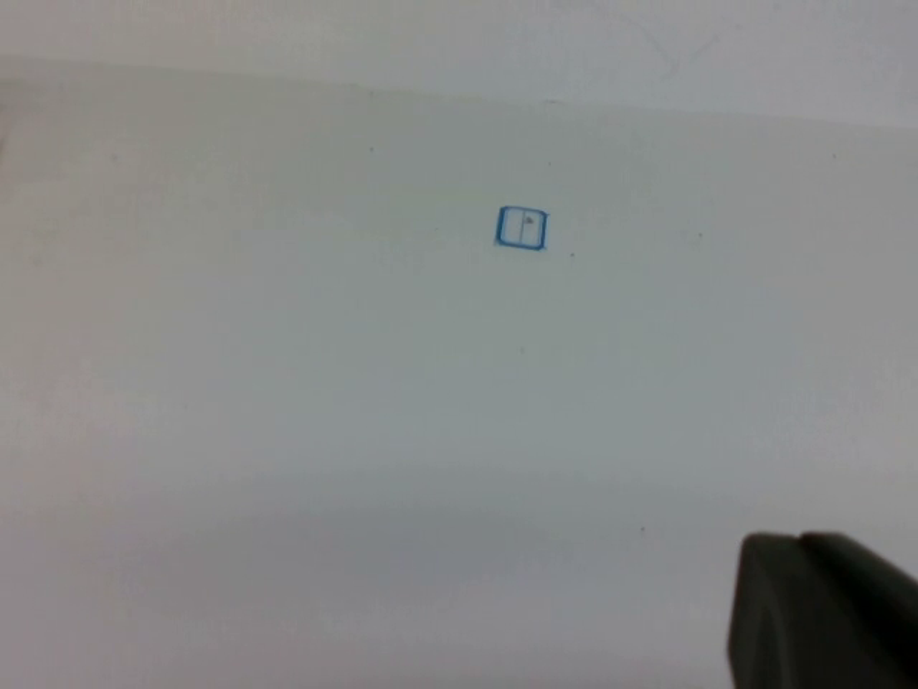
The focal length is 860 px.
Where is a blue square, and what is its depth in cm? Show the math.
Position in the image: (522, 228)
Endpoints: (496, 225), (545, 231)
Span in pixels = √((545 - 496)² + (231 - 225)²) = 49 px
Physical span ≈ 2.0 cm
Depth = focal length × physical span / span in pixels = 860 × 2.0 / 49 = 35.1 cm
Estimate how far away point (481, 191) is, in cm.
37.6
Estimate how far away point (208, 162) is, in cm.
36.6
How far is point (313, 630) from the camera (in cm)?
22.4
